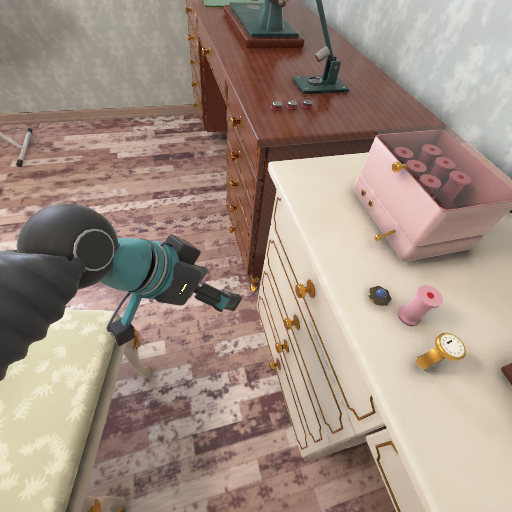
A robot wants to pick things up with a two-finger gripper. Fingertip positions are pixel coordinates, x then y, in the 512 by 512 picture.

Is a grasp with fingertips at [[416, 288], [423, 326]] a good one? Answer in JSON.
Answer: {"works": true}

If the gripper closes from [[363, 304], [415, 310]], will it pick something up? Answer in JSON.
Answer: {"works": false, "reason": "finger_hits_object"}

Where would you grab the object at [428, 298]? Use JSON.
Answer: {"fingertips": [[402, 292], [435, 320]]}

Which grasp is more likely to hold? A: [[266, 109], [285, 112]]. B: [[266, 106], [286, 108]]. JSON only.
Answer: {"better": "B", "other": "slips"}

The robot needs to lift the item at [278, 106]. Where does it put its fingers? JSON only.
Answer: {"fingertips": [[267, 106], [285, 108]]}

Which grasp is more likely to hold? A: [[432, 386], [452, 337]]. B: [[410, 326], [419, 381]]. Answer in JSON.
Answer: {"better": "A", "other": "slips"}

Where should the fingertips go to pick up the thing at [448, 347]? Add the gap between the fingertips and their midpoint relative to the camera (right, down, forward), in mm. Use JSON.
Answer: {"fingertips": [[427, 334], [442, 376]], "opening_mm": 55, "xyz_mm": [232, 128, 392]}

